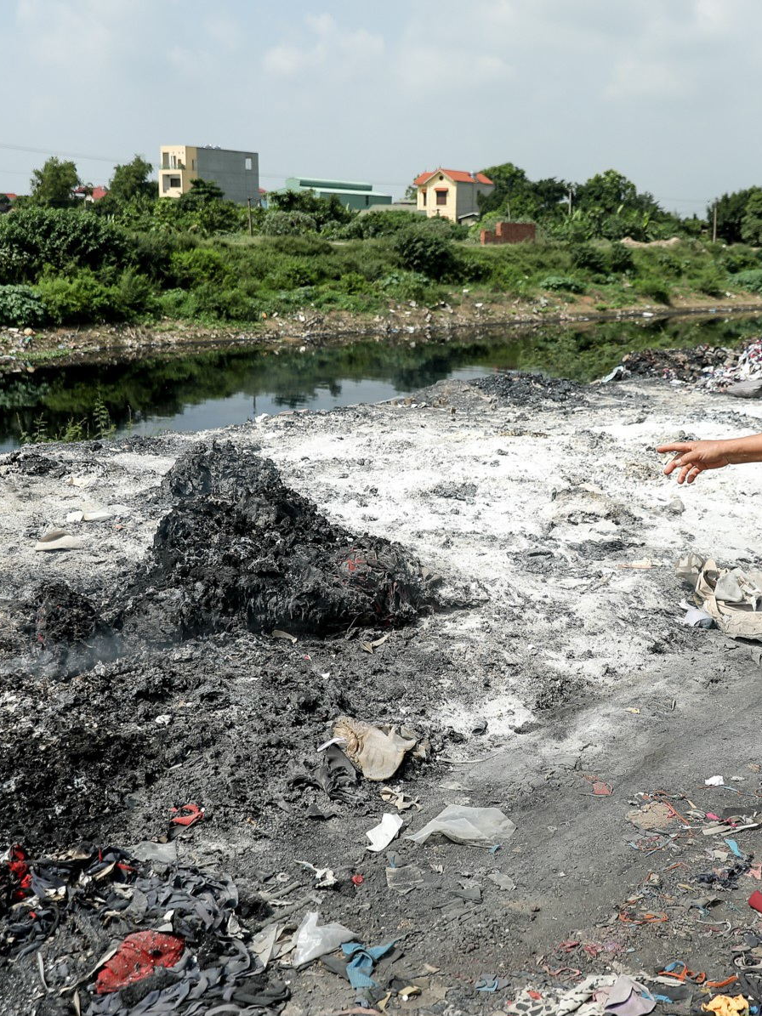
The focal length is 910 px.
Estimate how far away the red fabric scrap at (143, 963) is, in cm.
226.8
